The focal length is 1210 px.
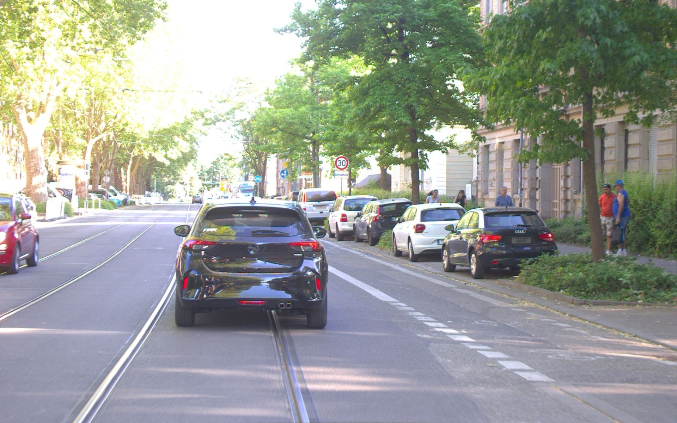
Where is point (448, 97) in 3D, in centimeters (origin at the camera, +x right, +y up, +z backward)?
(312, 304, -3352)

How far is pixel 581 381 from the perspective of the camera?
1041 cm

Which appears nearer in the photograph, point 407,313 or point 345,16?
point 407,313

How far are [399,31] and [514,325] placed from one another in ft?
72.0

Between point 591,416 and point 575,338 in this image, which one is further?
point 575,338

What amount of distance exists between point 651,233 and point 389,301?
1313 cm

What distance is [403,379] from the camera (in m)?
10.2

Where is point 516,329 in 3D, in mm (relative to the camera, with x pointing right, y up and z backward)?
(2170, -1471, -14592)

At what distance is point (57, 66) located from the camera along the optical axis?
77029 mm

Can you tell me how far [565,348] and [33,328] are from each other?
19.1ft

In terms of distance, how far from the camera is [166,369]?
10.3 meters

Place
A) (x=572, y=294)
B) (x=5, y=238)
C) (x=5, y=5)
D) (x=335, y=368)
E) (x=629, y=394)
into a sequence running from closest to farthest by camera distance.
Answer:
(x=629, y=394) → (x=335, y=368) → (x=572, y=294) → (x=5, y=238) → (x=5, y=5)

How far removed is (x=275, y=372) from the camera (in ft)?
33.7

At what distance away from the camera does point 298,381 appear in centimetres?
997

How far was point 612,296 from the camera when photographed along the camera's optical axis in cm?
1844

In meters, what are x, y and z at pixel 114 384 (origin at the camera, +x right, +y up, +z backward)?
(-1.77, -1.40, -9.63)

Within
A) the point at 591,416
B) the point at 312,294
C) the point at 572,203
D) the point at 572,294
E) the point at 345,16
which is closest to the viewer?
the point at 591,416

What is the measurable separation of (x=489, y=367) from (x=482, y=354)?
0.90 metres

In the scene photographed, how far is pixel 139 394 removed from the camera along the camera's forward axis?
29.8 feet

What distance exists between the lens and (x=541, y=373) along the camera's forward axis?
1078 cm

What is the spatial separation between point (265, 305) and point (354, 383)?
291cm

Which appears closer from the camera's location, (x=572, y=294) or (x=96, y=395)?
(x=96, y=395)

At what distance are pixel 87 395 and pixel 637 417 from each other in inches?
160
